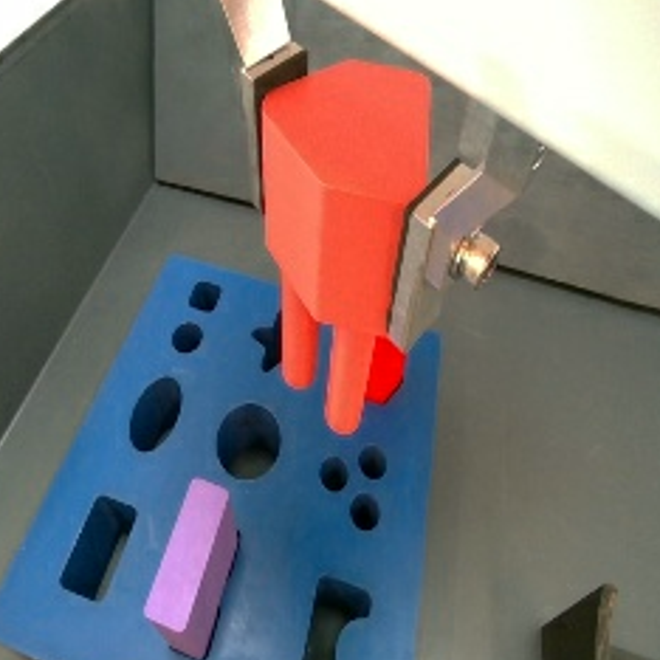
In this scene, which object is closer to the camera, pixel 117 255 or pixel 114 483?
pixel 114 483

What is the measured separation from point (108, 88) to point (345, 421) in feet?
1.243

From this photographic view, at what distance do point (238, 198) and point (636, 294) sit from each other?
15.94 inches

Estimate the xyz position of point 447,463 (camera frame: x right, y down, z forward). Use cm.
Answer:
(9.1, 7.9, 34.9)

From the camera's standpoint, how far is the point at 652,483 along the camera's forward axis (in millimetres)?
353

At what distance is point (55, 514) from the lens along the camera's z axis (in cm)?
25.9

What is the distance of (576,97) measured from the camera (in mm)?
67

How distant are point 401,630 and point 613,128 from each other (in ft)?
0.755

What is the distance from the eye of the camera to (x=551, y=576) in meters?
0.312

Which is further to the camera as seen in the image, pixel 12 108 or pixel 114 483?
pixel 12 108

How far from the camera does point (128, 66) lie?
44.2cm

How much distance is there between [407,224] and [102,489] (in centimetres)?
24.4

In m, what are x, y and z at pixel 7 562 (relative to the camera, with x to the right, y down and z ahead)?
(-0.222, 0.120, 0.289)

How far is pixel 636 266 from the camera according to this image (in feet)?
1.415

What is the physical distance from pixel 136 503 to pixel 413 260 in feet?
0.745

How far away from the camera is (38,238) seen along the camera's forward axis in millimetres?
356

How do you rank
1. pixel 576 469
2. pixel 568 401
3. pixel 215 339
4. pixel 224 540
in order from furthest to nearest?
pixel 568 401, pixel 576 469, pixel 215 339, pixel 224 540

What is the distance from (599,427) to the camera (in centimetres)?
37.5

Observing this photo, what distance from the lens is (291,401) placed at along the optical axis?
0.308 m

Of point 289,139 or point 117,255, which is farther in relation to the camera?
point 117,255

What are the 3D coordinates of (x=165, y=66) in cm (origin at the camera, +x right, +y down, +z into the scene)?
(-17.6, -21.1, 46.4)

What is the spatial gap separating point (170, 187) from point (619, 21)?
485 mm

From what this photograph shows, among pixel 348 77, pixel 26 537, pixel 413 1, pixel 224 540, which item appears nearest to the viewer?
pixel 413 1
